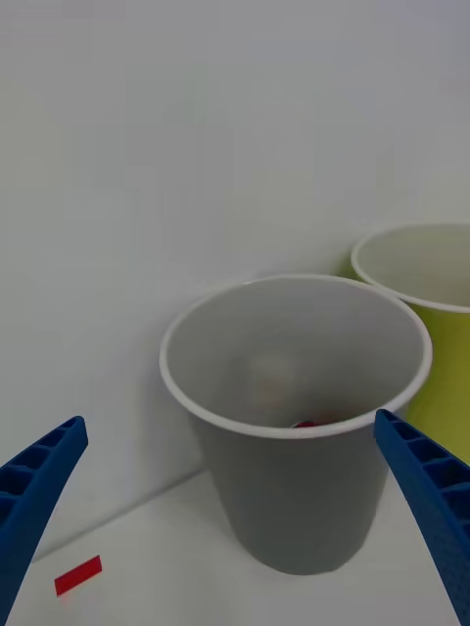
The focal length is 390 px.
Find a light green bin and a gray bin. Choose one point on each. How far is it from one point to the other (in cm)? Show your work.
Light green bin: pixel (450, 361), depth: about 34.6 cm
Gray bin: pixel (295, 499), depth: about 28.0 cm
Difference across the image: about 17.8 cm
Depth difference = 34.6 - 28.0 = 6.6 cm
Total distance = sqrt(difference across the image^2 + depth difference^2) = sqrt(17.8^2 + 6.6^2) = 19.0 cm
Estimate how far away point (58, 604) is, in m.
0.362
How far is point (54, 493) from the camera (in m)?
0.114
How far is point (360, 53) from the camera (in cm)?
36.6
